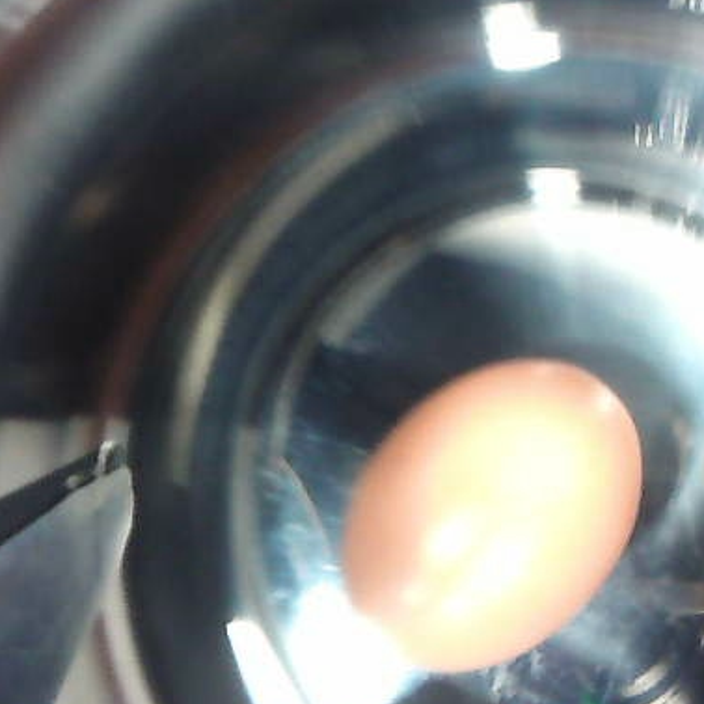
Prompt: From the fingertips, how would one move along the gripper's axes to arrive at the pale orange egg at (x=496, y=513)? Give it in millimetres. A rough figure will do.
Response: Right 11 millimeters / down 4 millimeters / back 7 millimeters.

